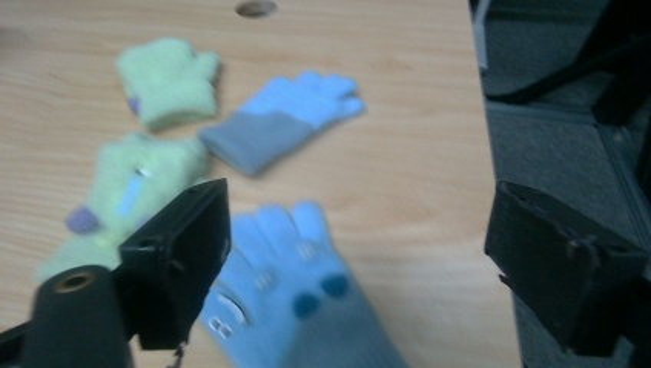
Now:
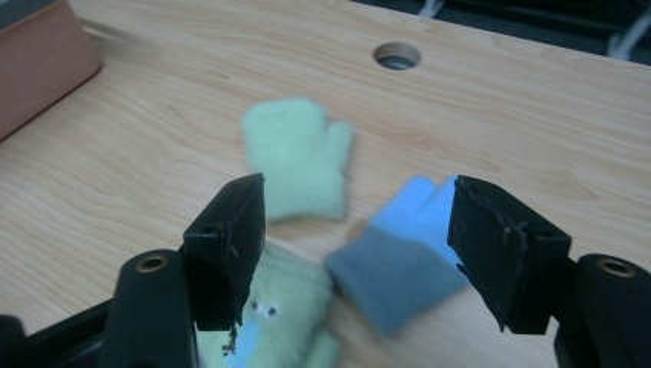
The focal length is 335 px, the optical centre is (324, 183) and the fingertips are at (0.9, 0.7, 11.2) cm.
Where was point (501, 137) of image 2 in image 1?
[341, 45]
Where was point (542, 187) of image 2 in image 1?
[372, 68]
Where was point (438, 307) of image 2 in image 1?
[299, 151]
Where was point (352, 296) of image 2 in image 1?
[225, 156]
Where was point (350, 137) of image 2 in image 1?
[217, 60]
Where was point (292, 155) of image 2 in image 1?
[165, 77]
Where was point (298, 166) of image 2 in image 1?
[170, 83]
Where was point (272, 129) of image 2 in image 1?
[145, 63]
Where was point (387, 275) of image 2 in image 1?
[252, 135]
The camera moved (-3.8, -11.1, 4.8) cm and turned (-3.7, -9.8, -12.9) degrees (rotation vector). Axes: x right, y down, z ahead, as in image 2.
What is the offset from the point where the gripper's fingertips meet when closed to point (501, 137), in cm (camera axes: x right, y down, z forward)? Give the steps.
Same point in image 1: (341, 45)
Lens distortion: small
Without the rotation = (341, 45) rotated by (3.7, 9.8, 12.9) degrees = (436, 29)
Shift in y = 29 - 137 = -108 px
Pixels from centre = 29 - 183 = -154 px
Depth = (focal length * move down - pixels from centre * move ahead) / shift = (335 * (-11.1) - (-154) * 4.8) / (-108) = (-3718.5 - (-739.2)) / (-108) = -2979.3 / (-108) = 27.6 cm
Right of the camera = (x - centre x) * depth / focal length = (501 - 324) * 27.6 / 335 = 14.6 cm
Down from the camera = (y - centre y) * depth / focal length = (137 - 183) * 27.6 / 335 = -3.8 cm
Offset = (right, down, depth) - fingertips = (14.6, -3.8, 27.6) - (0.9, 0.7, 11.2) = (13.7, -4.5, 16.4) cm
Between the fingers? no
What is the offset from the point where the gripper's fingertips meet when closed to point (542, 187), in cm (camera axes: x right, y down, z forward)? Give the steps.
Same point in image 1: (372, 68)
Lens distortion: small
Without the rotation = (372, 68) rotated by (3.7, 9.8, 12.9) degrees = (463, 59)
Shift in y = 59 - 187 = -128 px
Pixels from centre = 59 - 183 = -124 px
Depth = (focal length * move down - pixels from centre * move ahead) / shift = (335 * (-11.1) - (-124) * 4.8) / (-128) = (-3718.5 - (-595.2)) / (-128) = -3123.3 / (-128) = 24.4 cm
Right of the camera = (x - centre x) * depth / focal length = (542 - 324) * 24.4 / 335 = 15.9 cm
Down from the camera = (y - centre y) * depth / focal length = (187 - 183) * 24.4 / 335 = 0.3 cm
Offset = (right, down, depth) - fingertips = (15.9, 0.3, 24.4) - (0.9, 0.7, 11.2) = (15.0, -0.4, 13.2) cm
Between the fingers? no
